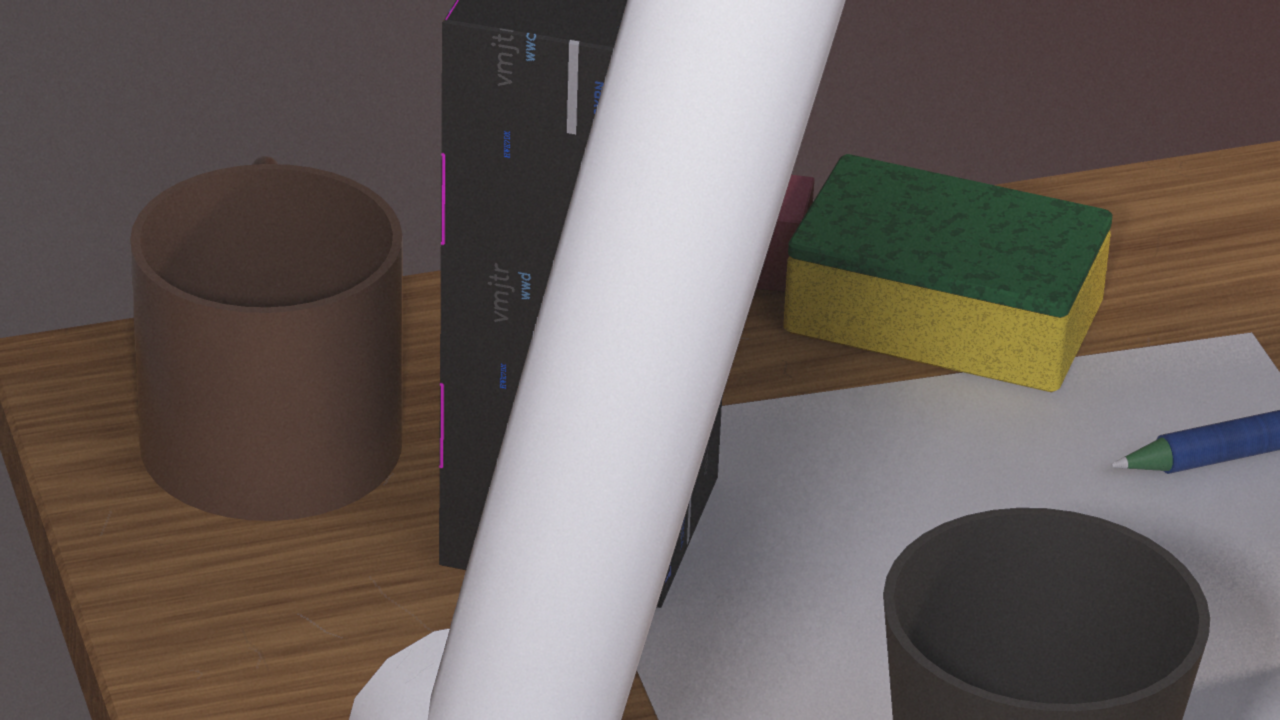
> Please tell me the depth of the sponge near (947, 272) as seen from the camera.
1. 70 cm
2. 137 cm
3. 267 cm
2
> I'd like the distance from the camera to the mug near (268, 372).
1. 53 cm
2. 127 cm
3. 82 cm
2
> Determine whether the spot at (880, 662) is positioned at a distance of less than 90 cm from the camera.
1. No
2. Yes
1
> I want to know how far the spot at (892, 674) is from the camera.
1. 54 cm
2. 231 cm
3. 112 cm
3
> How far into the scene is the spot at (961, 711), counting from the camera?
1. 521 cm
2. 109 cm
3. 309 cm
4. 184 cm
2
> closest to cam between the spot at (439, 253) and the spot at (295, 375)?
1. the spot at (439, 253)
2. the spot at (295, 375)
2
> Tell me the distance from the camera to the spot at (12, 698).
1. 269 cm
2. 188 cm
1
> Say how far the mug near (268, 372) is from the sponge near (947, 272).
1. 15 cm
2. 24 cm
2
